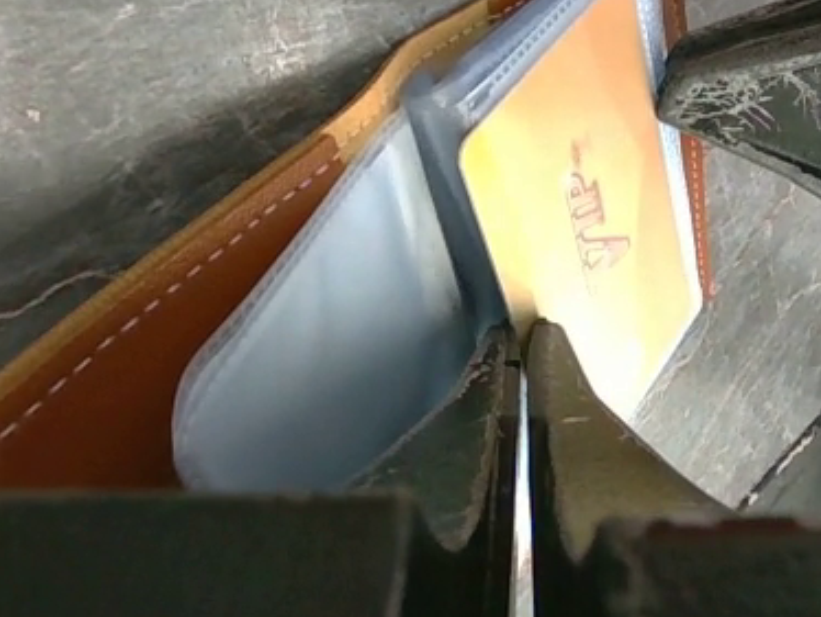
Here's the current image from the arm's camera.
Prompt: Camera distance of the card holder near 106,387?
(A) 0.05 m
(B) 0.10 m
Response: B

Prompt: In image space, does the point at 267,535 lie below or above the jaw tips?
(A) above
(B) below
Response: B

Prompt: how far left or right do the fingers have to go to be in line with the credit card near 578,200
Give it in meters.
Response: Right 0.01 m

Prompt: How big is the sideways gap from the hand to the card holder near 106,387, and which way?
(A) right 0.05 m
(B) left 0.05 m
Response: B

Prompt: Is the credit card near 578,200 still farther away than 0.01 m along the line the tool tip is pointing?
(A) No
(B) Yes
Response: B

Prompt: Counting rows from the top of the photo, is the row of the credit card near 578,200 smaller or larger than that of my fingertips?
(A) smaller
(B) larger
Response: A

